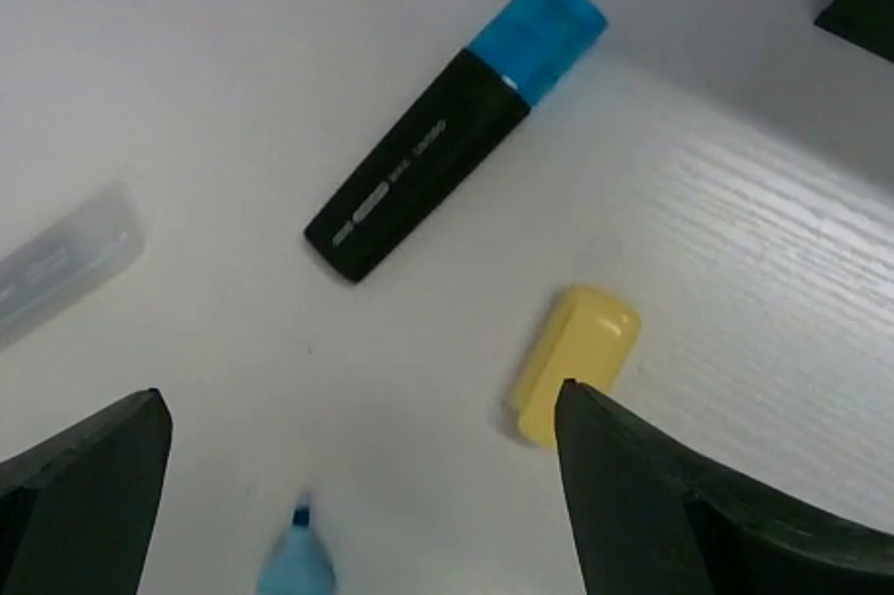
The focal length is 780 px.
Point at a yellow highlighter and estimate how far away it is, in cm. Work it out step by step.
Location: (591, 330)
Opposite edges: (536, 440), (609, 294)
Apparent size = √((609 − 536)² + (440 − 294)²) = 163 px
Physical size ≈ 4.5 cm
Depth = focal length × physical size ÷ apparent size = 780 × 4.5 ÷ 163 = 21.5 cm
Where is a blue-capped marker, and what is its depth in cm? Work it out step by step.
Location: (538, 34)
Opposite edges: (422, 95), (483, 156)
Apparent size = √((483 − 422)² + (156 − 95)²) = 86 px
Physical size ≈ 2.5 cm
Depth = focal length × physical size ÷ apparent size = 780 × 2.5 ÷ 86 = 22.7 cm
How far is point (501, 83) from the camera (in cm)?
21.7
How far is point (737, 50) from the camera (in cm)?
21.9
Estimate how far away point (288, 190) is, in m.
0.24
